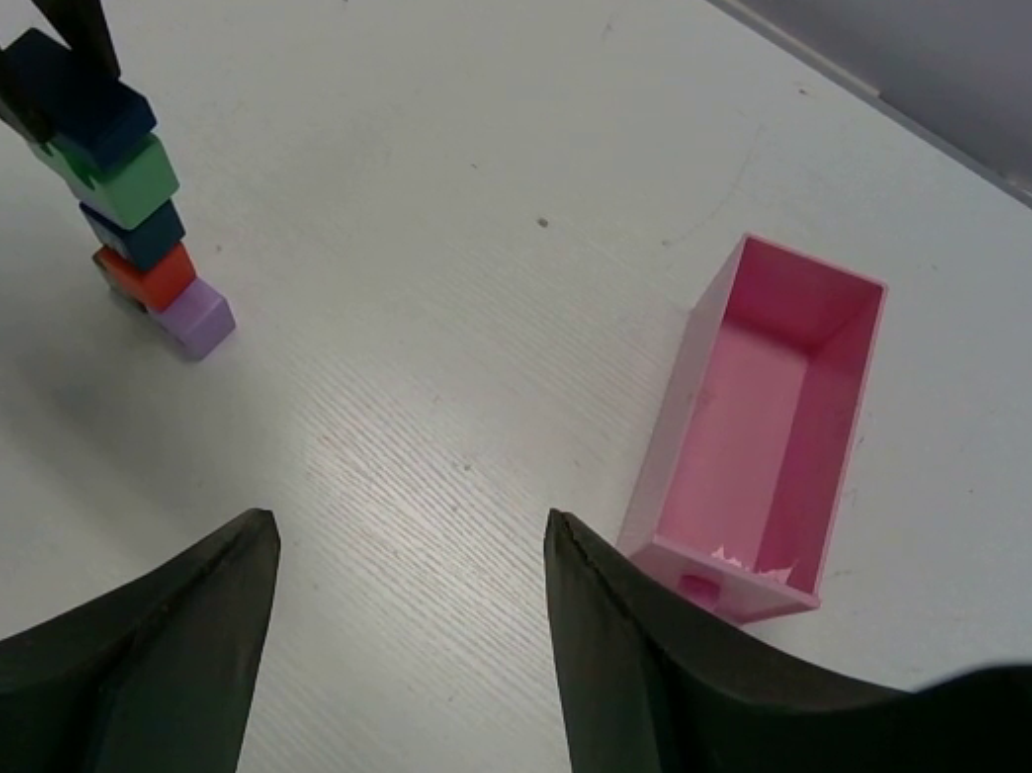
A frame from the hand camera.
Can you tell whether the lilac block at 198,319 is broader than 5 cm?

no

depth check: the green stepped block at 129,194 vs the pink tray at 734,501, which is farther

the pink tray

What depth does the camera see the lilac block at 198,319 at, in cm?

39.3 cm

